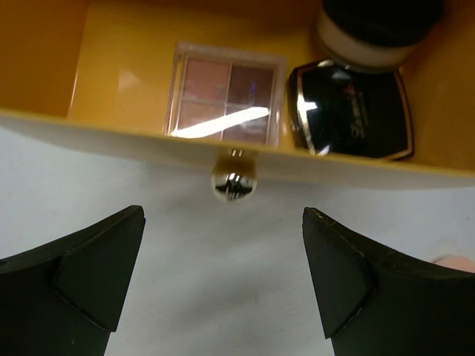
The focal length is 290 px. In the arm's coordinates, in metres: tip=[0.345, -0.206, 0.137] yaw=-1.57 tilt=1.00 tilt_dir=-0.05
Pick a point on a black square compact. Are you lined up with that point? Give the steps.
Black square compact: at (346, 111)
Spot straight below the gripper: (217, 214)
Gap right in the image ≈ 0.073 m
Gap up in the image ≈ 0.059 m
Image right, in the arm's axes = (cos(yaw), sin(yaw)) = (cos(-1.57), sin(-1.57)) = (0.001, -1.000)
Image up, in the arm's axes = (-sin(yaw), cos(yaw)) = (1.000, 0.001)
Move = gap right · image right + gap up · image up = 0.073 · (0.001, -1.000) + 0.059 · (1.000, 0.001) = (0.059, -0.073) m
Goal = tip + move = (0.345, -0.206) + (0.059, -0.073) = (0.404, -0.279) m
Length of the move = √(0.059² + (-0.073)²) = 0.094 m
Lined up (within 0.02 m)? 0.094 ≥ 0.02, so no
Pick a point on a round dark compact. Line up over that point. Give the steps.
Round dark compact: at (369, 36)
Spot straight below the gripper: (217, 214)
Gap right in the image ≈ 0.077 m
Gap up in the image ≈ 0.092 m
Image right, in the arm's axes = (cos(yaw), sin(yaw)) = (cos(-1.57), sin(-1.57)) = (0.001, -1.000)
Image up, in the arm's axes = (-sin(yaw), cos(yaw)) = (1.000, 0.001)
Move = gap right · image right + gap up · image up = 0.077 · (0.001, -1.000) + 0.092 · (1.000, 0.001) = (0.092, -0.077) m
Goal = tip + move = (0.345, -0.206) + (0.092, -0.077) = (0.437, -0.283) m
Length of the move = √(0.092² + (-0.077)²) = 0.120 m
Lined up already (within 0.02 m)? 0.120 ≥ 0.02, so no
